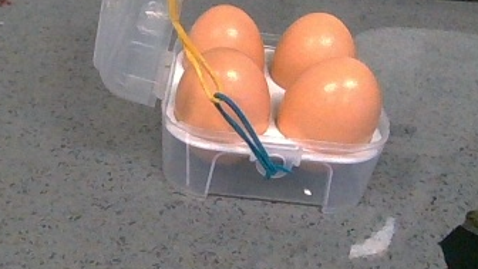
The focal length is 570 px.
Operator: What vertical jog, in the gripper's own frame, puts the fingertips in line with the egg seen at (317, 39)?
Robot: It's 3.5 cm down in the gripper's frame.
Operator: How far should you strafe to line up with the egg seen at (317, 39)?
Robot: 6.4 cm right, roughly.
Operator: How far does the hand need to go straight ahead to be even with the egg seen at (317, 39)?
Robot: Around 17.3 cm to go.
